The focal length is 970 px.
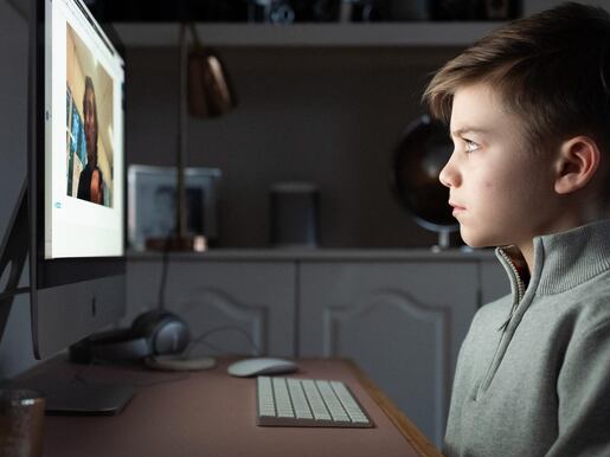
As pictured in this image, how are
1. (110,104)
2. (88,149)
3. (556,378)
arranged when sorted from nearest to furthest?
1. (556,378)
2. (88,149)
3. (110,104)

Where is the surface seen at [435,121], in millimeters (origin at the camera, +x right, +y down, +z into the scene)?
(339, -279, 2510)

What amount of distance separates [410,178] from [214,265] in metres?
0.57

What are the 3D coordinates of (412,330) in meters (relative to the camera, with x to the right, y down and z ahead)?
(0.26, 0.24, 2.30)

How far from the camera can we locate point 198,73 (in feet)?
7.45

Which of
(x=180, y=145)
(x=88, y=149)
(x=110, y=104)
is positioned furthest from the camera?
(x=180, y=145)

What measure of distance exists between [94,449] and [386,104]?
1.91m

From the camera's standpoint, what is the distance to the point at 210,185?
2.55m

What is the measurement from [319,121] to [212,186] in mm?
365

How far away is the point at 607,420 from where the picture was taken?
2.51ft

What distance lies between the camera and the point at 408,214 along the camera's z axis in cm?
265

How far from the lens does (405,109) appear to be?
266 centimetres

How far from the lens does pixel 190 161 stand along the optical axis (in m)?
2.71

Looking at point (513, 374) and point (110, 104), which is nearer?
point (513, 374)

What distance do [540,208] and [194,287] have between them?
1432 millimetres

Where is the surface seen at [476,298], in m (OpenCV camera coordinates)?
(0.41, 0.17, 2.29)

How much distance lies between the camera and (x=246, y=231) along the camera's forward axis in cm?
270

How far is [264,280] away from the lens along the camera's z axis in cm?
232

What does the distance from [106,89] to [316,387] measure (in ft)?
1.62

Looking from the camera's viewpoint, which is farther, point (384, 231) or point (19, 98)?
point (384, 231)

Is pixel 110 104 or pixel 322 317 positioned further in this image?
pixel 322 317

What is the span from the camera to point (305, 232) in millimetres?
2499

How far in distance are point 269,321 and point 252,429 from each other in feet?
4.37
